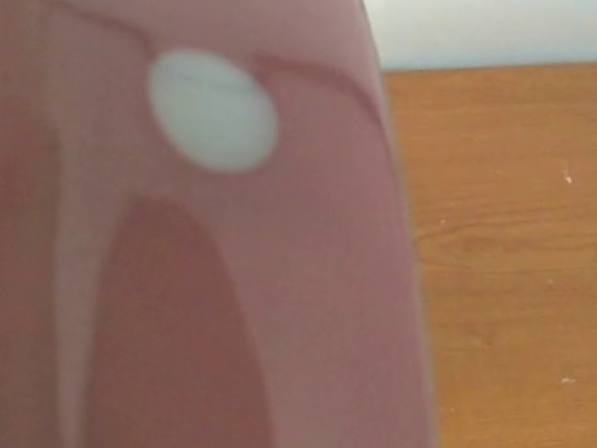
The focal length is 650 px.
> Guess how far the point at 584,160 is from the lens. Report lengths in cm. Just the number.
52.3
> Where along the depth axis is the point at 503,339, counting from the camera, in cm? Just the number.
43.3
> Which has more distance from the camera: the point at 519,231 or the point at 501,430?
point at 519,231
